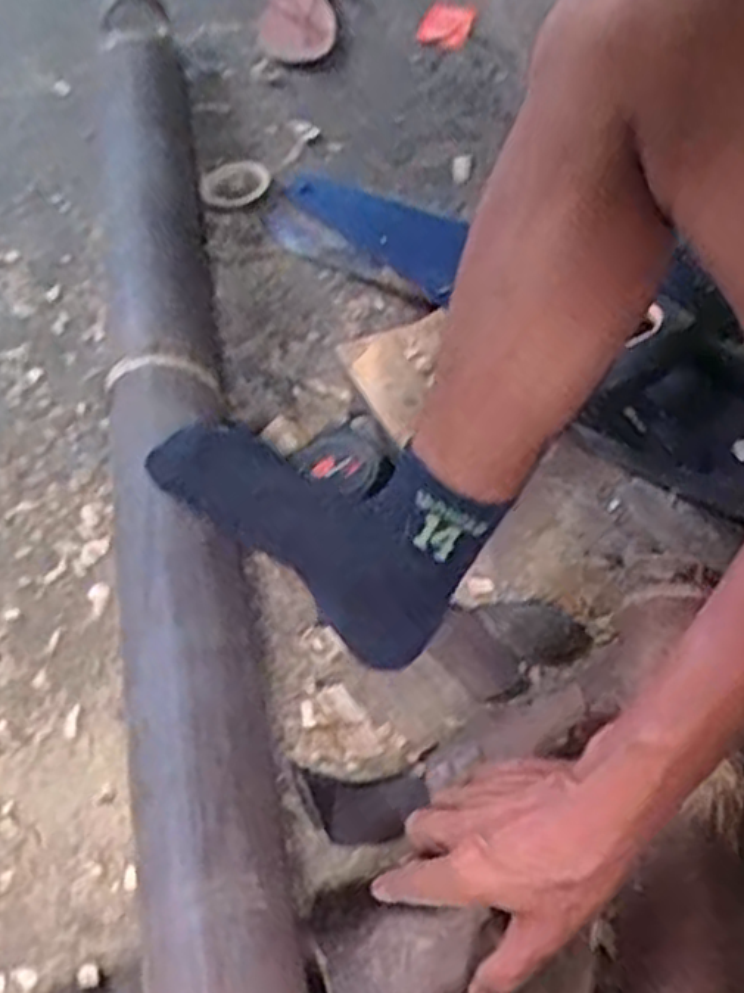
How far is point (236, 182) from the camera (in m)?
1.03
